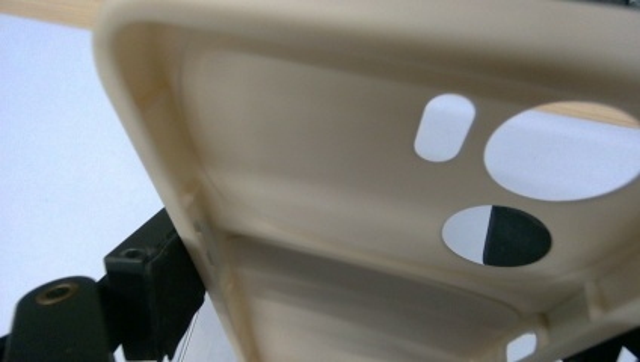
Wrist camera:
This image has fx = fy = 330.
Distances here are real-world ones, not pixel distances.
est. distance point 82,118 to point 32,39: 9 cm
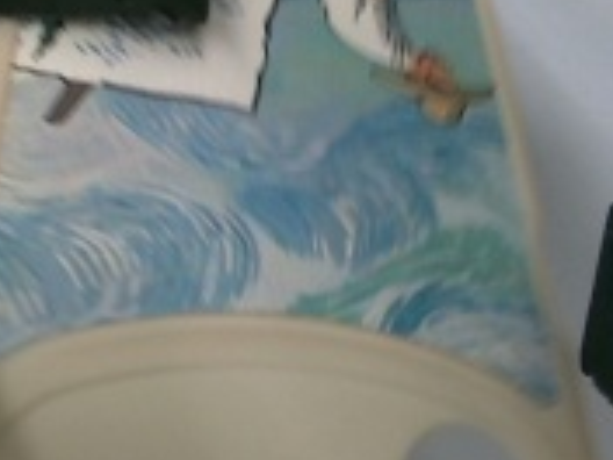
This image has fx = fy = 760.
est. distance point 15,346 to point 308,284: 3 cm
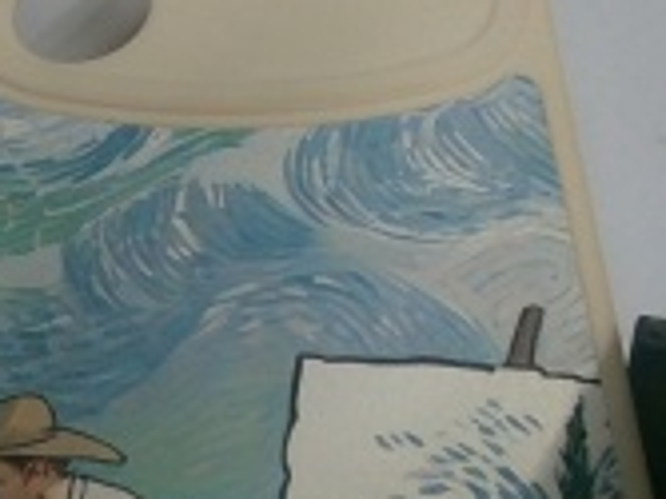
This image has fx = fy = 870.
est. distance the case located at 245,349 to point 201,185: 2 cm
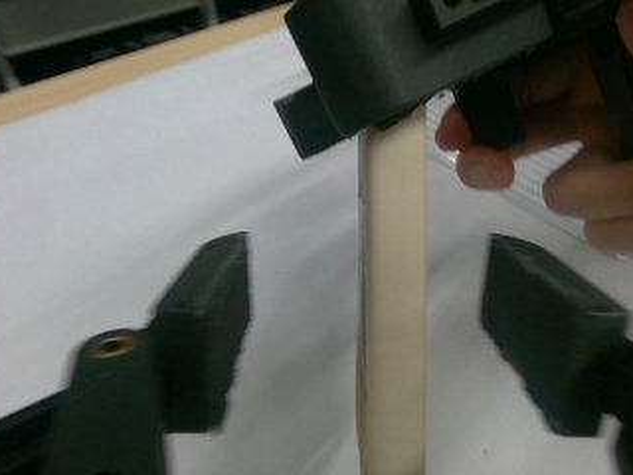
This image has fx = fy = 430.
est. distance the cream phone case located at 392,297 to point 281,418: 13 cm
